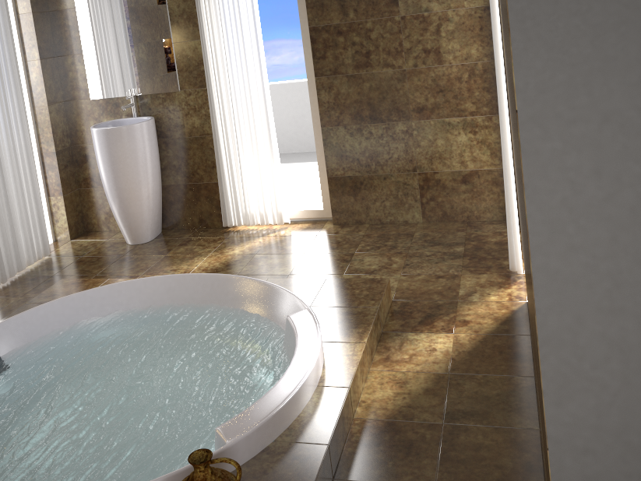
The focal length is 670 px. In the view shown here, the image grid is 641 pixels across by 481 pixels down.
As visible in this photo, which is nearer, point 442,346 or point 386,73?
point 442,346

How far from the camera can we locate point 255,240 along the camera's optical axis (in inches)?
190

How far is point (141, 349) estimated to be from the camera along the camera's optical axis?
3.31m

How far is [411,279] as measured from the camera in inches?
154

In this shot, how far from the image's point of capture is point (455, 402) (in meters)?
2.80

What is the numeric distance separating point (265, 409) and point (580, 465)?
1.83 metres

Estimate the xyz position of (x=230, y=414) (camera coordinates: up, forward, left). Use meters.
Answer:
(-0.64, 2.75, 0.34)

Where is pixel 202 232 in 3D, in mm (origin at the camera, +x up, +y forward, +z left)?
(61, 5120, 879)

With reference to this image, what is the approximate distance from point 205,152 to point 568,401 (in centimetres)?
445

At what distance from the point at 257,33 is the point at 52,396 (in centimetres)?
265

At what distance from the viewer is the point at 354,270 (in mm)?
4109

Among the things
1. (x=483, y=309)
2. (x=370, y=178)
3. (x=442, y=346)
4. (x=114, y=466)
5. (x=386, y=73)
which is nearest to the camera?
(x=114, y=466)

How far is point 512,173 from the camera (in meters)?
3.58

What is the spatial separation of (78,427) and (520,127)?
2519 millimetres

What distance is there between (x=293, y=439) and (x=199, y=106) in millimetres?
2990

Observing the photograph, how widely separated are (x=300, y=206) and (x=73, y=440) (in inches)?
123

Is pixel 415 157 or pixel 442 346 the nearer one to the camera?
pixel 442 346

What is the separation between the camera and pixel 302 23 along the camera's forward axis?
4553 mm

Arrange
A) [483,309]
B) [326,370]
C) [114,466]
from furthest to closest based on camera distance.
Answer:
[483,309]
[326,370]
[114,466]

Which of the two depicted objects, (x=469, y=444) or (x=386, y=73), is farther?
(x=386, y=73)

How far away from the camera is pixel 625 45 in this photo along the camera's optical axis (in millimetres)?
609

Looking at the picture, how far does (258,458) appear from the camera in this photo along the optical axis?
2.41 metres

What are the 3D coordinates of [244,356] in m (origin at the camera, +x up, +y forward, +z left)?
(-0.49, 3.14, 0.33)
